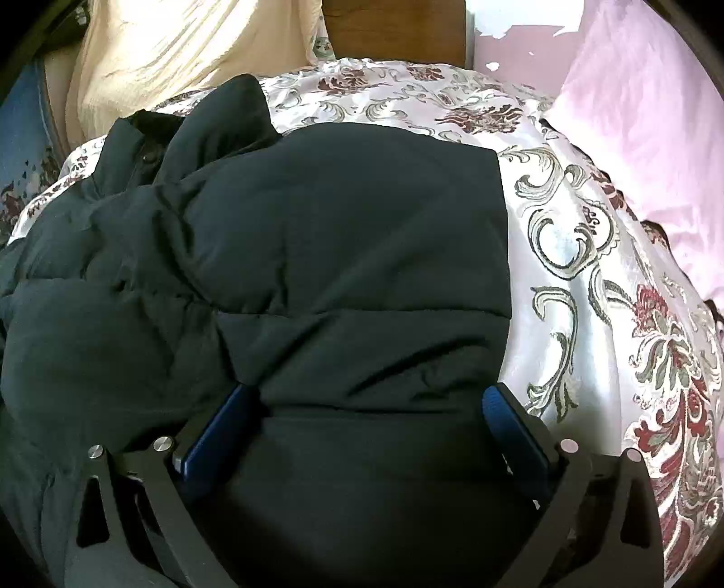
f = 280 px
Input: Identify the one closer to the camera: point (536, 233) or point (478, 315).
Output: Point (478, 315)
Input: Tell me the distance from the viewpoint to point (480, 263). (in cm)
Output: 10.7 centimetres
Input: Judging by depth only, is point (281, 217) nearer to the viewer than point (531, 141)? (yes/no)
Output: Yes
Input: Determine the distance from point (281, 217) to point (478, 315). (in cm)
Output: 8.9 centimetres
